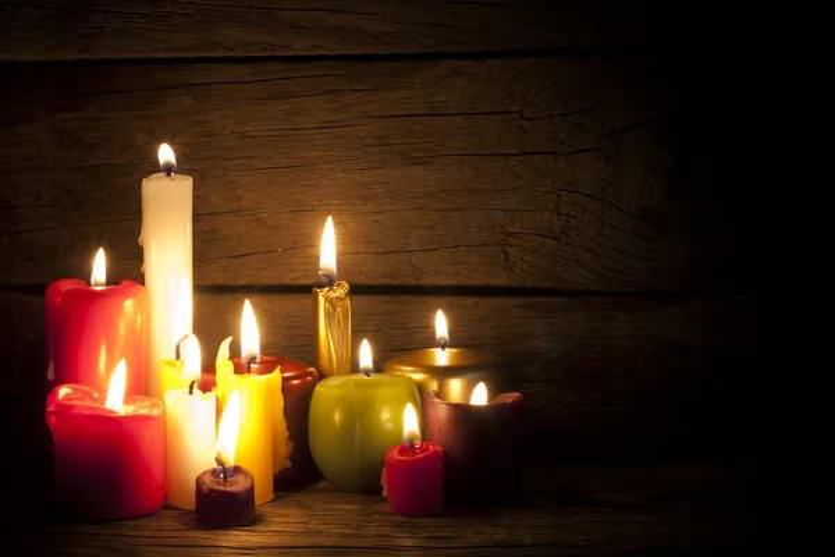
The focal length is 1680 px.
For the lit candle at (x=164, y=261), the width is 3cm.
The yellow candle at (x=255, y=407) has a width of 4cm.
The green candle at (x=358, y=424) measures 6cm across.
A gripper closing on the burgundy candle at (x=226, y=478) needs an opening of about 3cm.
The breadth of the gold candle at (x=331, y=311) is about 2cm.
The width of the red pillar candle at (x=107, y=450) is 7cm.
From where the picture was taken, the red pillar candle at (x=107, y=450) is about 98cm away.
